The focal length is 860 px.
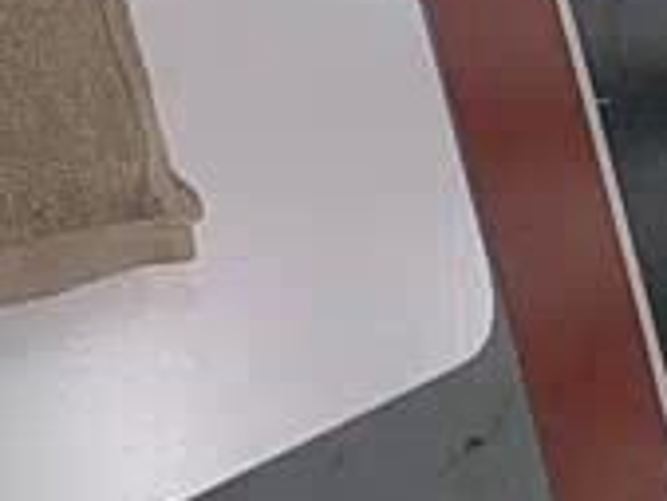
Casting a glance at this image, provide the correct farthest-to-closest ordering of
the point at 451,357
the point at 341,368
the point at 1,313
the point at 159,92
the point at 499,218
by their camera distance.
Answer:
the point at 499,218
the point at 451,357
the point at 341,368
the point at 159,92
the point at 1,313

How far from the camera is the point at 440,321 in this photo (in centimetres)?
41.5

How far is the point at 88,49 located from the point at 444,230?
21.7 cm

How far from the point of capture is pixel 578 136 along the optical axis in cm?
277.6

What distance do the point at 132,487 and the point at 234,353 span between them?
6.4 centimetres

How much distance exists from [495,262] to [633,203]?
3.324ft

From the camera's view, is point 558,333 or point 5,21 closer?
point 5,21

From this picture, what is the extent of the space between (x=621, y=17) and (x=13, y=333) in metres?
3.395

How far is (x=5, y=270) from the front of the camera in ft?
0.737

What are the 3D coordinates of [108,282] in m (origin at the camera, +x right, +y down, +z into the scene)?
(-0.073, 0.010, 0.269)

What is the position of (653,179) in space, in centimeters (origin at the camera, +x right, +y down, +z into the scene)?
(111.2, -25.5, 320.1)

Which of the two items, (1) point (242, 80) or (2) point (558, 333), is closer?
(1) point (242, 80)

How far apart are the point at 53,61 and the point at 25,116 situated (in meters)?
0.023

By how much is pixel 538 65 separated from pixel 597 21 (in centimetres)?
59.8

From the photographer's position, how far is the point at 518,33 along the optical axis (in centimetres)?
259.3

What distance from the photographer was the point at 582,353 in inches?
98.50

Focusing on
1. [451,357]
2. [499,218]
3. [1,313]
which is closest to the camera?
[1,313]

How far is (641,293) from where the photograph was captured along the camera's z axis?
290.2cm

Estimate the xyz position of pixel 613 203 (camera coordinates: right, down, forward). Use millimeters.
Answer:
(879, -154, 2880)

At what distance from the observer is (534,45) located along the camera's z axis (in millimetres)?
2660

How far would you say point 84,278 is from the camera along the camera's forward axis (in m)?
0.245

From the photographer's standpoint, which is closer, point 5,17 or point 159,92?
point 5,17

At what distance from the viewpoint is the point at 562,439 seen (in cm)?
230.6
